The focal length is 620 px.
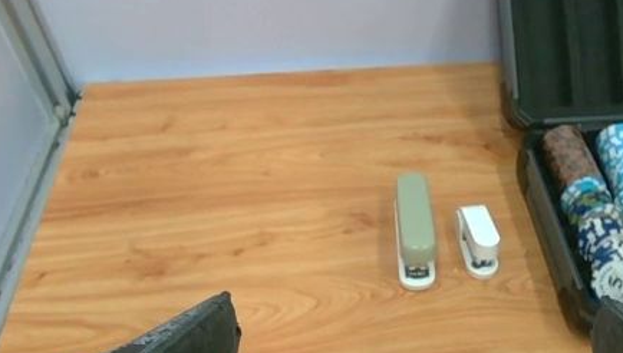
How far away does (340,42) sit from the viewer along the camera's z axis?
72.4 centimetres

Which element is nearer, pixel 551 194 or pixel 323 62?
pixel 551 194

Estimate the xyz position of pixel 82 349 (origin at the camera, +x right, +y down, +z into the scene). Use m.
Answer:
(-0.169, 0.131, 0.489)

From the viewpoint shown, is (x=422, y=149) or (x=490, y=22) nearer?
(x=422, y=149)

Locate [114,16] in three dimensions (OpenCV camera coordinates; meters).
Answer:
(-0.201, -0.165, 0.714)

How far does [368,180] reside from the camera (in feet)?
1.95

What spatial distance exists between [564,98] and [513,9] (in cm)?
9.6

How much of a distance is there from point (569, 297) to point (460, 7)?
14.83 inches

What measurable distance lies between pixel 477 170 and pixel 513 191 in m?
0.04

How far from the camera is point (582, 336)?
0.45 m

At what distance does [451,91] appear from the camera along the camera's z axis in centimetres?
68.9

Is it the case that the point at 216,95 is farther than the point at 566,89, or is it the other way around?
the point at 216,95

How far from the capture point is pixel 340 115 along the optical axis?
2.205ft

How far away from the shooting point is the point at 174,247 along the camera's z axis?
0.56 metres

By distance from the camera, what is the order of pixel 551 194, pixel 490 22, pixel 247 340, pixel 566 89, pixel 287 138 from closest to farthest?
pixel 247 340
pixel 551 194
pixel 566 89
pixel 287 138
pixel 490 22

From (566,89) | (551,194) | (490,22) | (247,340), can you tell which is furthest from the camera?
(490,22)

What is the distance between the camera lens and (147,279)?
21.02 inches

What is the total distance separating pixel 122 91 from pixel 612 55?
51.9cm

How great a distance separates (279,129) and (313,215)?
13.1cm

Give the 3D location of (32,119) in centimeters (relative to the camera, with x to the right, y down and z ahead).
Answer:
(-29.1, -5.7, 72.7)

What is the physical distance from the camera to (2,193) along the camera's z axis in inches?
25.60

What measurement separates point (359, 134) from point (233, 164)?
0.13 metres

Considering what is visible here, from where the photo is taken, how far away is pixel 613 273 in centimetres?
43.5
